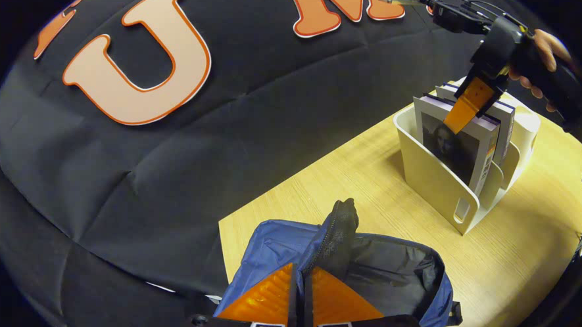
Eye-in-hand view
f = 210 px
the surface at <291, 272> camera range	0.12 m.
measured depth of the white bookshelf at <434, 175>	0.32 m.
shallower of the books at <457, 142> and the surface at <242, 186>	The books at <457, 142>.
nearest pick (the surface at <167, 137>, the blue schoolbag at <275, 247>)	The blue schoolbag at <275, 247>.
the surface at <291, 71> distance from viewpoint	0.42 m.
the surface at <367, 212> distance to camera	0.45 m.
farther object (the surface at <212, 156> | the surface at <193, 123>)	The surface at <212, 156>.
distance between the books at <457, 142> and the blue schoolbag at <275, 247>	0.39 m.
